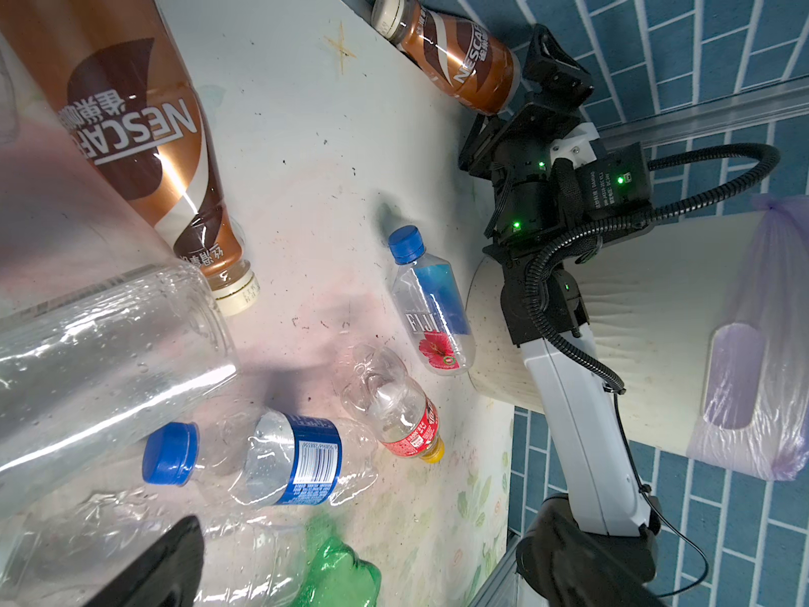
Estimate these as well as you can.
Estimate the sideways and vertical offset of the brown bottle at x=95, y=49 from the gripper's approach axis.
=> 3.9 inches to the left, then 4.7 inches up
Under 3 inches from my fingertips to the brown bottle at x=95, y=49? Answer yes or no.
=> no
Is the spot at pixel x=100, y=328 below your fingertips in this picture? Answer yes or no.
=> no
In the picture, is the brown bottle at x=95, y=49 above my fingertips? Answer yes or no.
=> yes
